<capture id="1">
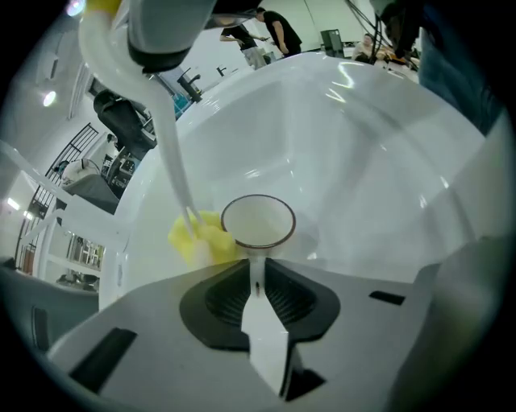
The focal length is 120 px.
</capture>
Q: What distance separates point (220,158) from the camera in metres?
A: From where the picture was taken, point (220,158) is about 0.250 metres away.
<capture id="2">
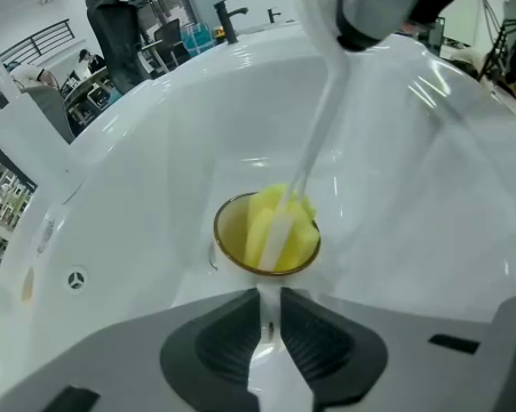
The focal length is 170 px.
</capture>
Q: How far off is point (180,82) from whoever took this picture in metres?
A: The z-distance from the camera to point (180,82) is 0.230 metres.
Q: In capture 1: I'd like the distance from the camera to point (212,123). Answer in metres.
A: The distance between the lens and point (212,123) is 0.195 metres.
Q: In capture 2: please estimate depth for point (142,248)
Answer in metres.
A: In camera coordinates, point (142,248) has a depth of 0.189 metres.
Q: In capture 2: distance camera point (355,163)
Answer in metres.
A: The depth of point (355,163) is 0.208 metres.
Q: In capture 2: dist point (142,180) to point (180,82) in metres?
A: A string stretched from point (142,180) to point (180,82) would measure 0.168 metres.
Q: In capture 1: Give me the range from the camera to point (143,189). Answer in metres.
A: Point (143,189) sits 0.187 metres from the camera.
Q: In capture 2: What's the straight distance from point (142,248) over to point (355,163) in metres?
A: The Euclidean distance from point (142,248) to point (355,163) measures 0.294 metres.
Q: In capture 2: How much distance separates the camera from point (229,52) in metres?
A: The camera sees point (229,52) at a depth of 0.218 metres.
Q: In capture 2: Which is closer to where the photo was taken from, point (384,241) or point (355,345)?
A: Depth-wise, of point (384,241) and point (355,345), the nearer is point (355,345).
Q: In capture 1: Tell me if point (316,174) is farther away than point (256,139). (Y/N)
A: N
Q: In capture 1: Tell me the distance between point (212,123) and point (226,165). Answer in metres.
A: The straight-line distance between point (212,123) and point (226,165) is 0.093 metres.
